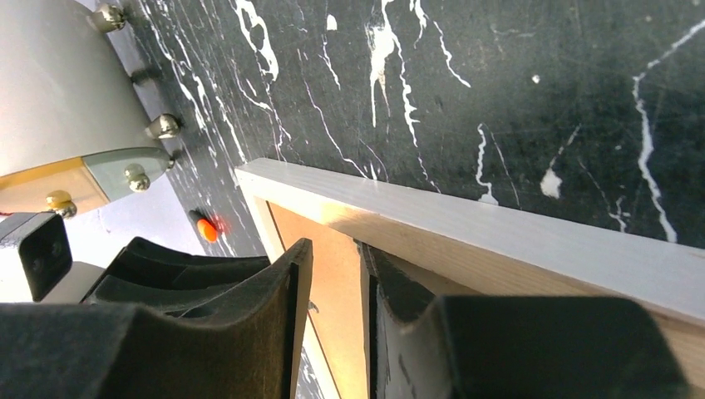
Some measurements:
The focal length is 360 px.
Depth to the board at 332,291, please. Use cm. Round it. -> 21 cm
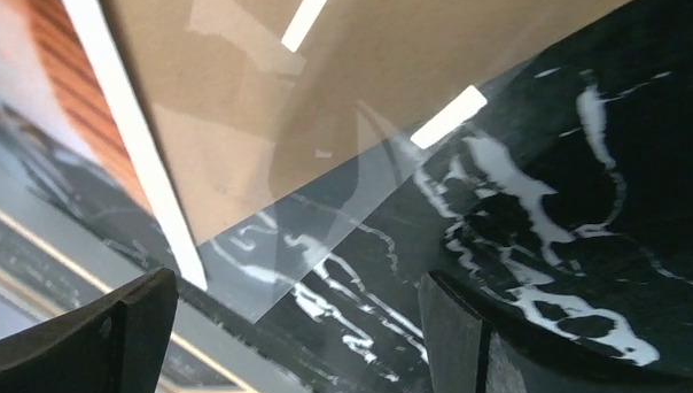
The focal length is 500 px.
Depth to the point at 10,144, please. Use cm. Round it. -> 23 cm
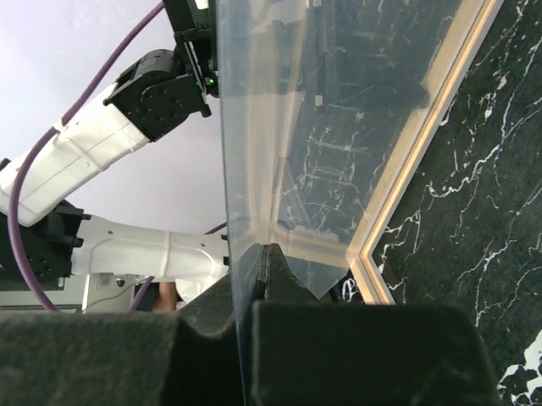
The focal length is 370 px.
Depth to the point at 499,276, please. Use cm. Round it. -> 25 cm
